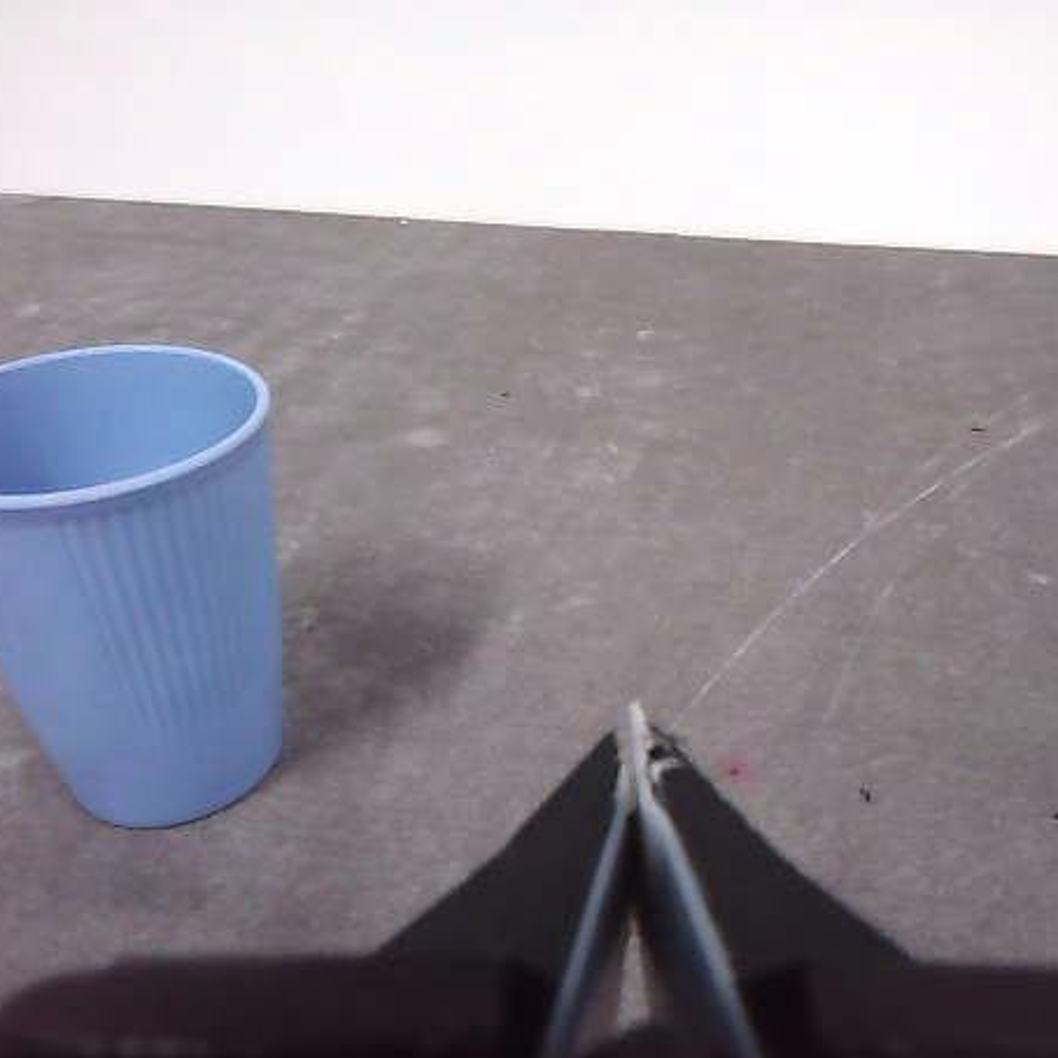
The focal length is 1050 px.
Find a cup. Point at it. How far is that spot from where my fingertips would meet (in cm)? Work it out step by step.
Where the fingertips would meet: pixel (635, 758), depth ≈ 13.4 cm
Cup: pixel (143, 662), depth ≈ 23.8 cm
Ahead = object depth − fingertip depth = 23.8 − 13.4 = 10.4 cm
Right of the fingertips ≈ -11.1 cm
Down from the fingertips ≈ -0.2 cm
Total distance = √(ahead² + right² + down²) = √(10.4² + (-11.1)² + (-0.2)²) = 15.2 cm
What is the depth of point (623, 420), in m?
0.485
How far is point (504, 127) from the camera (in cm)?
70.6
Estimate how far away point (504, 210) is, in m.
0.738
